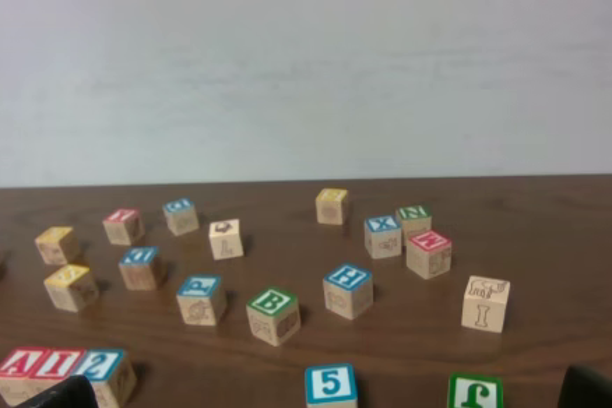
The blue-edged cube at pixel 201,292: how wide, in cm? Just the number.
4

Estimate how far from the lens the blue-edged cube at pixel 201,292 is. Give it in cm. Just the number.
37

